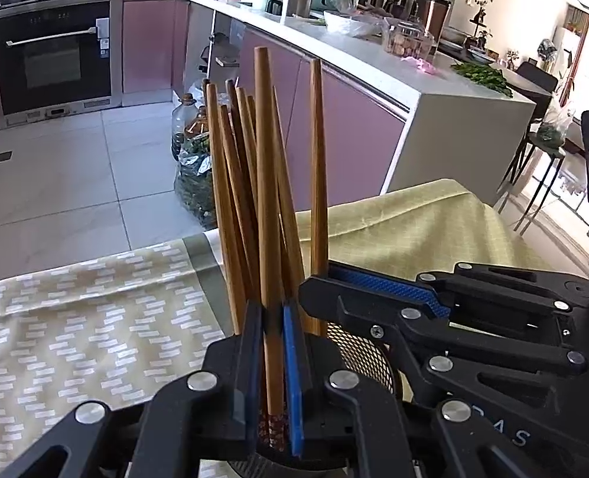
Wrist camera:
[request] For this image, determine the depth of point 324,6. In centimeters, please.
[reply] ~135.4 centimeters.
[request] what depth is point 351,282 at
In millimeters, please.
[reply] ~150 millimeters.
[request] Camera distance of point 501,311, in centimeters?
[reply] ~13.2 centimeters.
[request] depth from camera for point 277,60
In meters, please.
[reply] ~1.024 meters.
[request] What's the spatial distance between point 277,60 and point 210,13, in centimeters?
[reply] ~76.0 centimeters.
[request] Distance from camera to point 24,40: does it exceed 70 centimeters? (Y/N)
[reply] Y.
